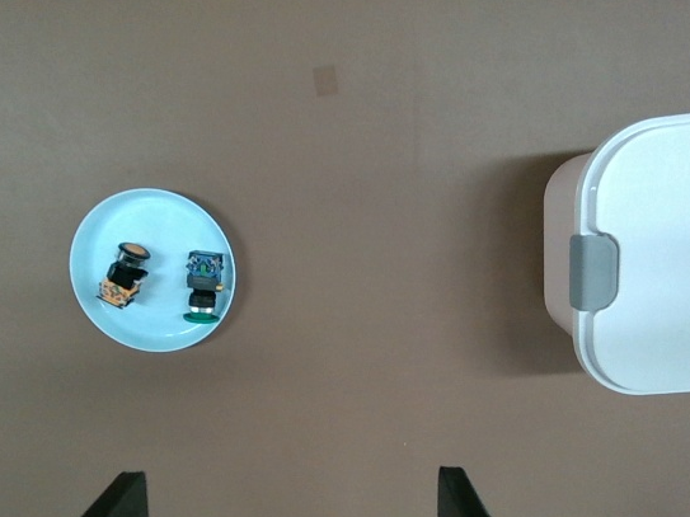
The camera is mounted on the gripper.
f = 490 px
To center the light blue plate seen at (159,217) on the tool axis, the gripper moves 7 in left and 4 in up.
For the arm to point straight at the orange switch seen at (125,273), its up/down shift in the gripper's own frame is 2 in up.
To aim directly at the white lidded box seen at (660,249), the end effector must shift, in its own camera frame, up.
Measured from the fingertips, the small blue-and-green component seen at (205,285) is 16 in away.
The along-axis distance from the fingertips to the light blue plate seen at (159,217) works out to 16 in.
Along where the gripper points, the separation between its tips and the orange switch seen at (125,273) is 15 in.
